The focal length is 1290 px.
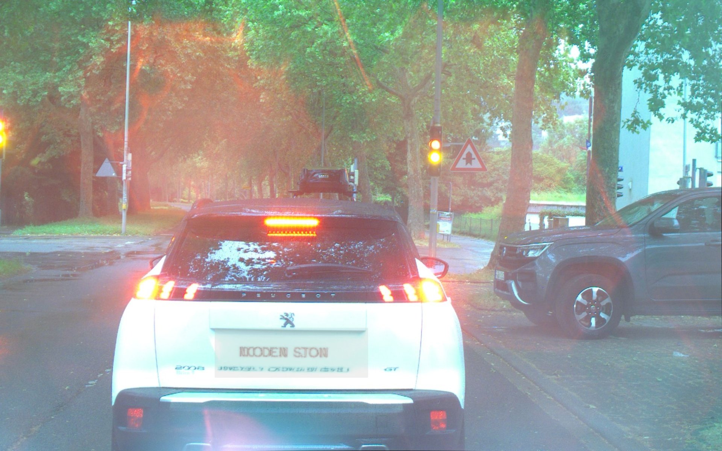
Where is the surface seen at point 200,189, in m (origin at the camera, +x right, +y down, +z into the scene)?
(-0.74, -0.14, 6.00)

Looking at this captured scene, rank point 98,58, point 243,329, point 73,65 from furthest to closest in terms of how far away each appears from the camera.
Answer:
point 98,58
point 73,65
point 243,329

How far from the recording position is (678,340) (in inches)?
610

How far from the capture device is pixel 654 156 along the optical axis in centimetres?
5361

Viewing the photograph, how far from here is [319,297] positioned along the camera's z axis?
19.7 feet

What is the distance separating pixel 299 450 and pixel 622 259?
31.6 feet

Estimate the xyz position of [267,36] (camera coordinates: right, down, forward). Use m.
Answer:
(-3.25, -6.54, 46.08)

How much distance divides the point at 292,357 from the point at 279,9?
135 ft

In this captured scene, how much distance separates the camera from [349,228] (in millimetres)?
6045

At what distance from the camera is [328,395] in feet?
19.5

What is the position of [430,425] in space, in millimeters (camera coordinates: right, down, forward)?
(335, 944, 5989)

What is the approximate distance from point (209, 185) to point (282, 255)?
469 mm

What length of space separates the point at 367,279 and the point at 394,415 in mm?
637

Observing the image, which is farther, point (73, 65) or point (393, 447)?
point (73, 65)

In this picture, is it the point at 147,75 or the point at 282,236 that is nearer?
the point at 282,236

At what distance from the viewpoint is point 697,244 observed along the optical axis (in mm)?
15049

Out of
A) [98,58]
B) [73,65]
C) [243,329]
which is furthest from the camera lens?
[98,58]

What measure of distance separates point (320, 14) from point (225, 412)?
40.0 m

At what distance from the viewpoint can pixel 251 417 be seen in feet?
19.5

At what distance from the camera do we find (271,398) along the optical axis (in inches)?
235

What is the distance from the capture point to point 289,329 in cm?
594

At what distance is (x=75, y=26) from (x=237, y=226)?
62735 mm

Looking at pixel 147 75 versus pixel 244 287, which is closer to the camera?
pixel 244 287
